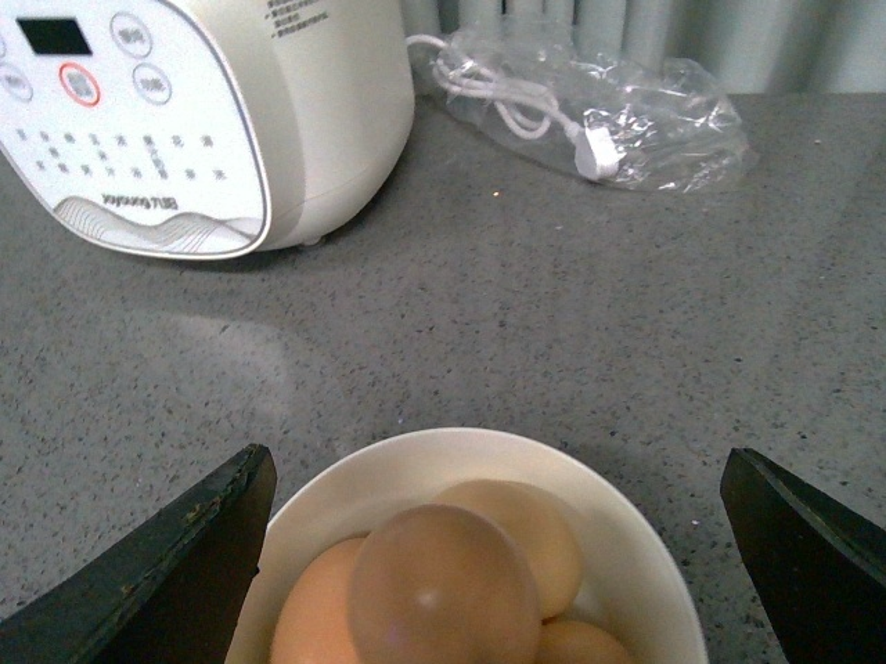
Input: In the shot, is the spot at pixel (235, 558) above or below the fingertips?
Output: below
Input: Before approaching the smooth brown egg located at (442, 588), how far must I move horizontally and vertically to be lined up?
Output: left 8 mm / down 21 mm
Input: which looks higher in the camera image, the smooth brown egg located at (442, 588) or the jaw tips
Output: the jaw tips
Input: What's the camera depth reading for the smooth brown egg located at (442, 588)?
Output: about 102 mm
